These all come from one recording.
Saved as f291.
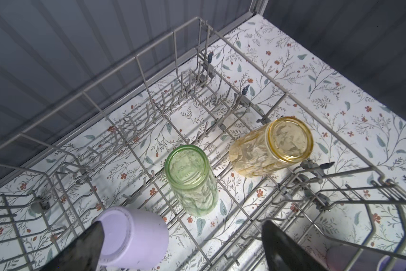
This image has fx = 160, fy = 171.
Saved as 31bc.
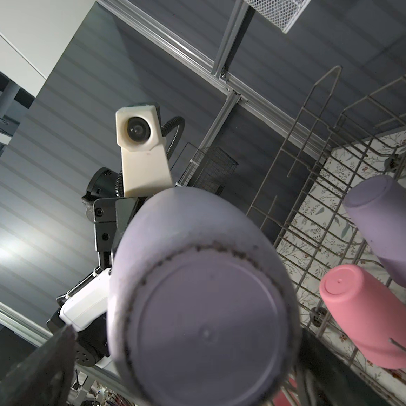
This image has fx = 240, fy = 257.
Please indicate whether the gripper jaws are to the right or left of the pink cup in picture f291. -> Right.
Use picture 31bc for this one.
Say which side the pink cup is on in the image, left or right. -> Right.
